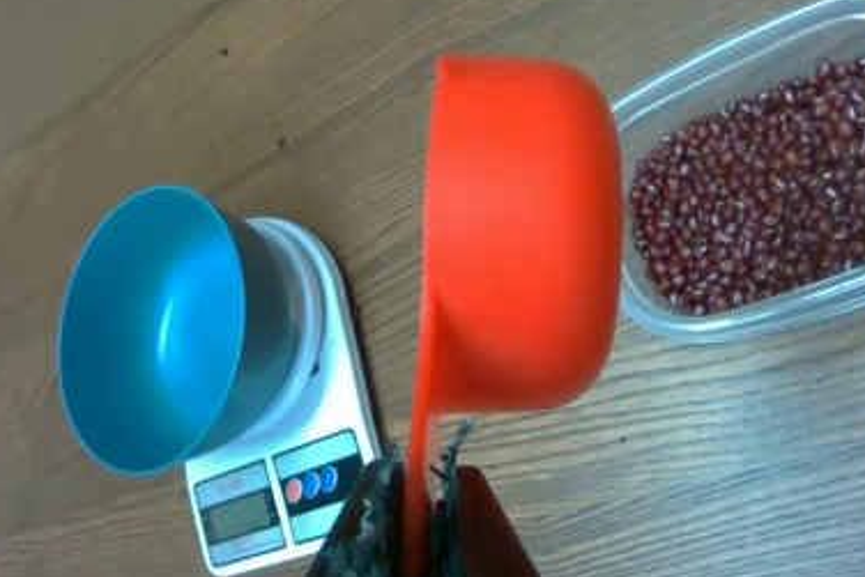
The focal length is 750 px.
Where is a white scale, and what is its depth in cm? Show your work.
Location: (272, 483)
Endpoints: (253, 568), (333, 264)
Apparent size = √((333 − 253)² + (568 − 264)²) = 314 px
Actual size ≈ 19.8 cm
Distance = focal length × actual size ÷ apparent size = 750 × 19.8 ÷ 314 = 47.3 cm
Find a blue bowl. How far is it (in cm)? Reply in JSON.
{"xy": [175, 313], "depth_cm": 50.8}
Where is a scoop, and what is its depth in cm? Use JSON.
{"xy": [523, 205], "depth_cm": 9.2}
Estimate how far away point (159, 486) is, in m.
0.546
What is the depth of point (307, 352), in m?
0.446
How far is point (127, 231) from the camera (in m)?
0.477
